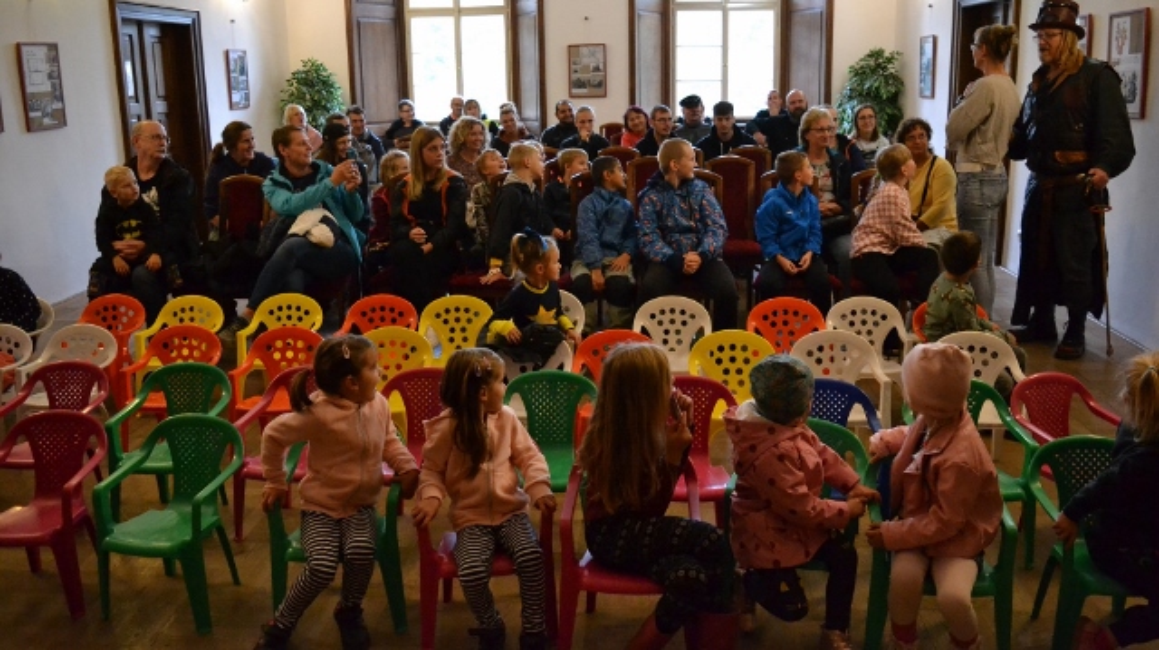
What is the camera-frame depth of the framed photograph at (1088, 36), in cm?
718.4
